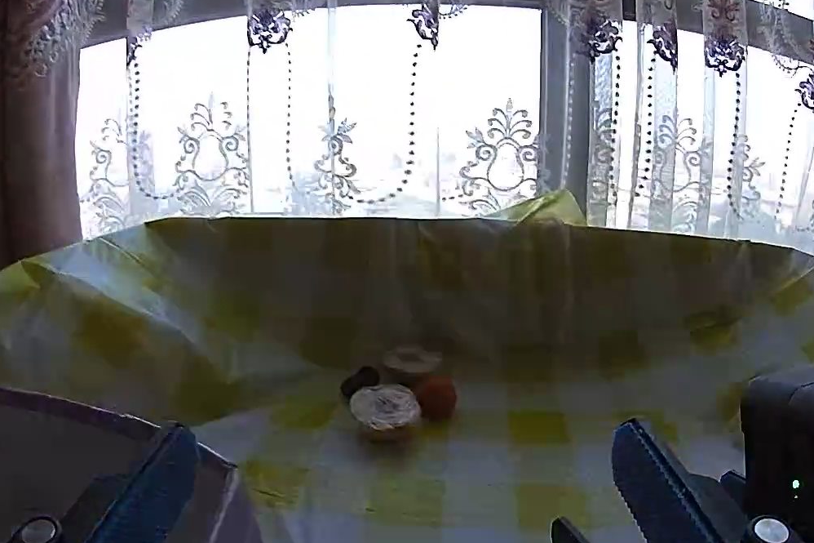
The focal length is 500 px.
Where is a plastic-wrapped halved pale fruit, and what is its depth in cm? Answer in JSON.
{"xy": [387, 411], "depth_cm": 43.7}
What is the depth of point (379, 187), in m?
0.605
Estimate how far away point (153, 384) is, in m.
0.428
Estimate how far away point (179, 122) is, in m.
0.603
